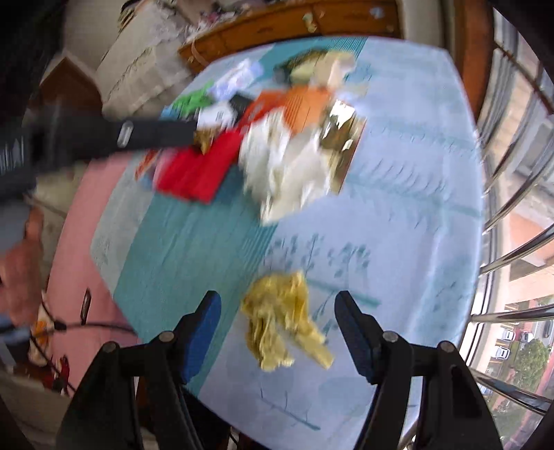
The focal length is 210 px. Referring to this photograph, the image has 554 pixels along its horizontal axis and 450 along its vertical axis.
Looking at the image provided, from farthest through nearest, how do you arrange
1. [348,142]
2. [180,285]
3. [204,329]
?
[180,285], [348,142], [204,329]

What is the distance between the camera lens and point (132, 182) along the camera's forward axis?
1.168 ft

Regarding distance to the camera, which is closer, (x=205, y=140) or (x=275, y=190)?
(x=275, y=190)

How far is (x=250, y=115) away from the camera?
0.23 meters

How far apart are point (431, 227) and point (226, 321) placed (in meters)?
0.20

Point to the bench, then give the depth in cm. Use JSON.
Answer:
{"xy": [398, 215], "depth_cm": 15.5}

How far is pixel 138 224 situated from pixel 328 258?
29.6 centimetres

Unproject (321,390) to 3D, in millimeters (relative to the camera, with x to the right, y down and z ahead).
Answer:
(34, 119, 132)

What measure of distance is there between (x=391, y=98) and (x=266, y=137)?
0.19 meters

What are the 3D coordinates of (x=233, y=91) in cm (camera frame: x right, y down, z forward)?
(-7.9, -25.9, 30.3)

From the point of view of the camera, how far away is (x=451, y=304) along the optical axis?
115 mm

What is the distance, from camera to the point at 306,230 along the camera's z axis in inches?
7.13

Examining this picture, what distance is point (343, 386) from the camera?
0.13 metres

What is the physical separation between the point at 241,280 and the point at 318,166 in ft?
0.39

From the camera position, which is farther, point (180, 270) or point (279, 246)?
point (180, 270)

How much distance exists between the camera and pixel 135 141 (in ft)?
0.20

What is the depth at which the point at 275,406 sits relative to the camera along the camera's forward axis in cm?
13.8

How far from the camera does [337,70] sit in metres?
0.18

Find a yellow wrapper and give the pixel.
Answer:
(282, 320)
